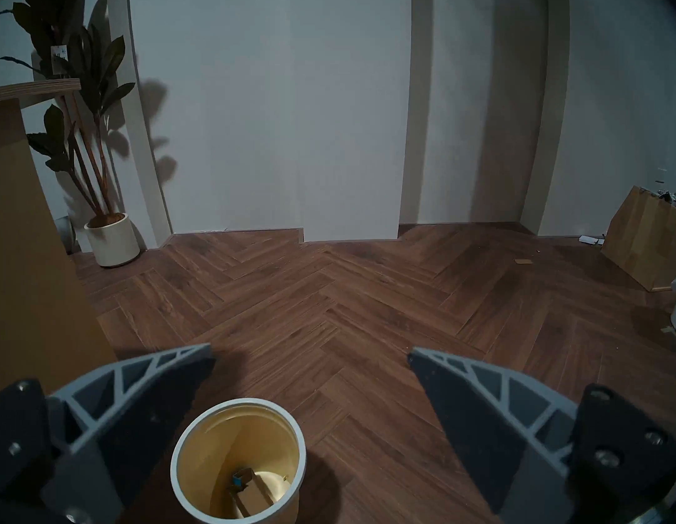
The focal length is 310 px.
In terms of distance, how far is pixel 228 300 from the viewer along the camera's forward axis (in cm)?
111.9

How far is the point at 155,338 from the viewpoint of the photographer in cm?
93.2

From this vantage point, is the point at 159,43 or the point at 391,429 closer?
the point at 391,429

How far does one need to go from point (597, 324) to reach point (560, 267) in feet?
1.329

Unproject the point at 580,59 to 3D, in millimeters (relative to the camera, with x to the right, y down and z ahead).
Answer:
(1169, -960, 1209)

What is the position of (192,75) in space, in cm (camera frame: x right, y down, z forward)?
(-69.3, -91.0, 132.6)

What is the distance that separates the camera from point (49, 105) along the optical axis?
113.1cm

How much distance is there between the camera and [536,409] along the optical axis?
0.232 feet

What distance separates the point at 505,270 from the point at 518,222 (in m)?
0.660

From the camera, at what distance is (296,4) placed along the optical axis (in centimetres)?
108.0

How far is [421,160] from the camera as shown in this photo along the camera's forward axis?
161.5 centimetres

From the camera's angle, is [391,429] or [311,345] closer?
[391,429]

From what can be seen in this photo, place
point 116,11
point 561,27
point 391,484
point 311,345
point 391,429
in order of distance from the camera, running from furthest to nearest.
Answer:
point 561,27 → point 116,11 → point 311,345 → point 391,429 → point 391,484

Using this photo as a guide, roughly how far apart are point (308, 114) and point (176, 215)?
96.1 centimetres

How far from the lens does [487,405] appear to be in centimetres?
7.5

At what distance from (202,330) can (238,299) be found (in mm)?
192

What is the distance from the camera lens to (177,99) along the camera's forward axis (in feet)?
4.504

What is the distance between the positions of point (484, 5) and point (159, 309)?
6.516 ft

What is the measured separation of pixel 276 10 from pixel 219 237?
116.1 cm

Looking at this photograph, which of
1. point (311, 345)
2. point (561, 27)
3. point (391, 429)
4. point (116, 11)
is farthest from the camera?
point (561, 27)

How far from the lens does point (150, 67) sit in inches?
50.59

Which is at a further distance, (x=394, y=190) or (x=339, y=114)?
(x=394, y=190)

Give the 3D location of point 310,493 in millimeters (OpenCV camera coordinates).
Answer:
(-49, 463, 555)
